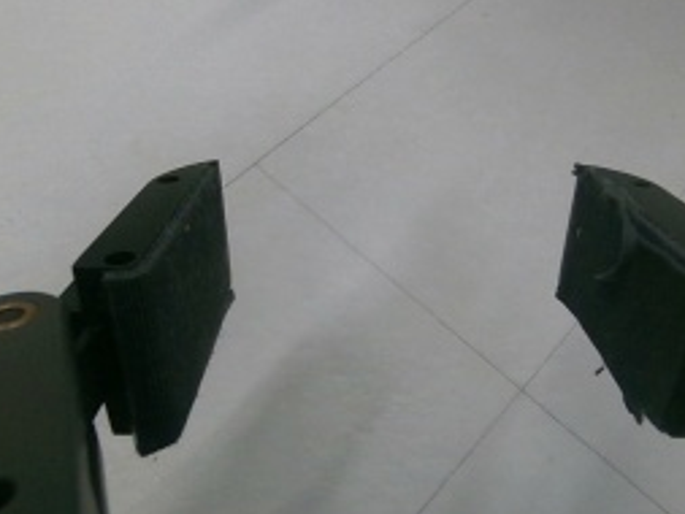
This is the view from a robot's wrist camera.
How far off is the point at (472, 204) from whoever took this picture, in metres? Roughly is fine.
0.16 metres
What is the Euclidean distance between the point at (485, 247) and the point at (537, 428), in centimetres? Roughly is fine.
5 centimetres
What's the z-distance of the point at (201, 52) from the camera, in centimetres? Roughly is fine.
19 centimetres
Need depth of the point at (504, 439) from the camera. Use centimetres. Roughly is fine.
13 centimetres
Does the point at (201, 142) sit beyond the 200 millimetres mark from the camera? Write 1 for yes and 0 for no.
0
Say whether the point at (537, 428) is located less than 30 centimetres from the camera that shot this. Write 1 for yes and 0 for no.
1
